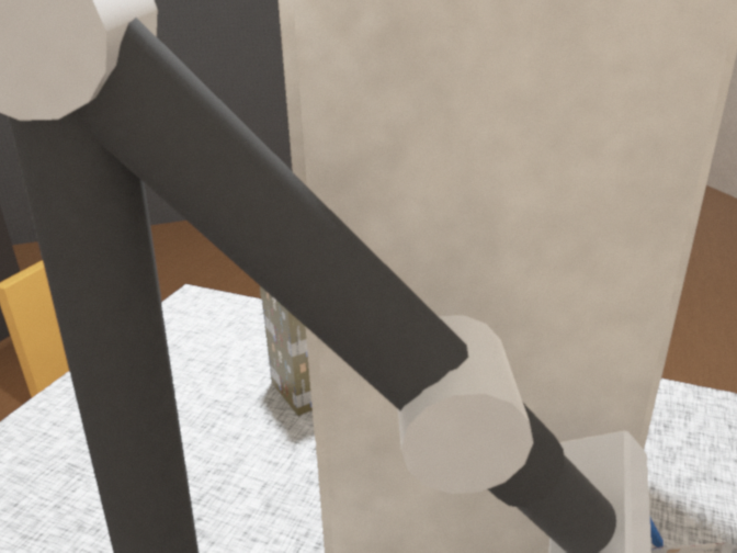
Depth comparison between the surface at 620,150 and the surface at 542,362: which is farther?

The surface at 542,362.

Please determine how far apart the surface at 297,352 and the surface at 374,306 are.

51.6 cm.

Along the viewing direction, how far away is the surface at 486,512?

54.4 cm.

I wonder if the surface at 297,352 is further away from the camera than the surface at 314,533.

Yep.

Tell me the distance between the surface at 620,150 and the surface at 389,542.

36.9 cm.

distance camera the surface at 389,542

55.5 cm.

